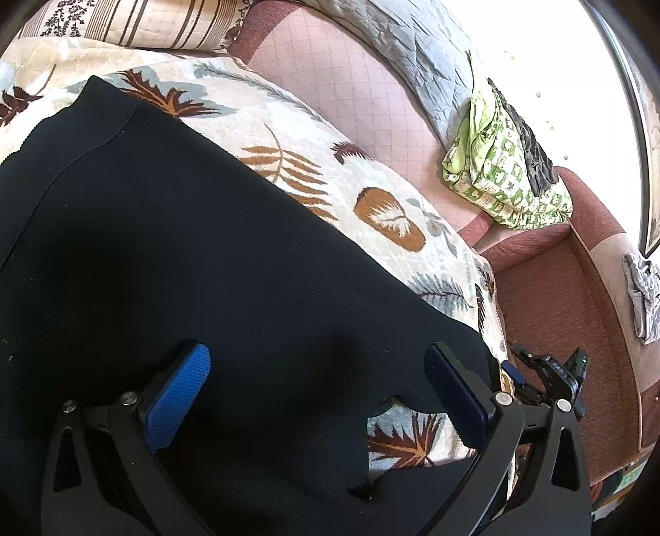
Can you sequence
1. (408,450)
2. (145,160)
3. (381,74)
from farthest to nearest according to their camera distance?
(381,74) → (408,450) → (145,160)

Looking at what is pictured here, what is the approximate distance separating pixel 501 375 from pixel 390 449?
1.275 ft

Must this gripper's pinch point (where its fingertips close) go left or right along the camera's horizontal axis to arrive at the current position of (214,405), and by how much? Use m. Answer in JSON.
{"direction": "left", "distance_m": 0.044}

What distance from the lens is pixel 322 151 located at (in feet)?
0.966

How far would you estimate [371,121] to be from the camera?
428mm

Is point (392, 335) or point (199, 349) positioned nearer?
point (199, 349)

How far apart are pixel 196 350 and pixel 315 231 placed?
0.097 metres

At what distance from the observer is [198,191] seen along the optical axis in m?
0.121

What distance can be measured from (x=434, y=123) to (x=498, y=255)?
1.444 feet

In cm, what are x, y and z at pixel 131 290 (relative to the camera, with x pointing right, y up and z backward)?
(-8.0, -0.9, -8.8)

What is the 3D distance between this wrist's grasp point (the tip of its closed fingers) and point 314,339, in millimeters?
3

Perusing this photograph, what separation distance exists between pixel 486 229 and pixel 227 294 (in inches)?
27.36

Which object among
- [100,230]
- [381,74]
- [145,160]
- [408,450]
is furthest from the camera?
[381,74]

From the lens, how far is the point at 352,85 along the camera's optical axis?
1.269ft

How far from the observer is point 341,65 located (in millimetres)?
364

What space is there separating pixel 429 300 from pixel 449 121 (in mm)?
383

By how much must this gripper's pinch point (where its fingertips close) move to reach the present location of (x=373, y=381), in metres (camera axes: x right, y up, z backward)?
(0.035, -0.034, -0.012)

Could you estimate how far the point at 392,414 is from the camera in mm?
161

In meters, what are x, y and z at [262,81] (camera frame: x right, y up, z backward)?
(-0.087, 0.302, -0.321)

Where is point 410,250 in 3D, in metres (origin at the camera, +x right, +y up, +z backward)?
(0.123, 0.026, -0.318)

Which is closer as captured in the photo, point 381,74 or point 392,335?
point 392,335

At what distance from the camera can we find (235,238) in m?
0.124

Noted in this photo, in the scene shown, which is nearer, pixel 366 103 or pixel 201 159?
pixel 201 159

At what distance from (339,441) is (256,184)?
0.153 meters

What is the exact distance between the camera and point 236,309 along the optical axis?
0.372 ft

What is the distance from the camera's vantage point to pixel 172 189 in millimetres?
113

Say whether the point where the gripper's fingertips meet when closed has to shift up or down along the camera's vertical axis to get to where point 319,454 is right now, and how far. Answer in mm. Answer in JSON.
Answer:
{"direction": "down", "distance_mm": 58}
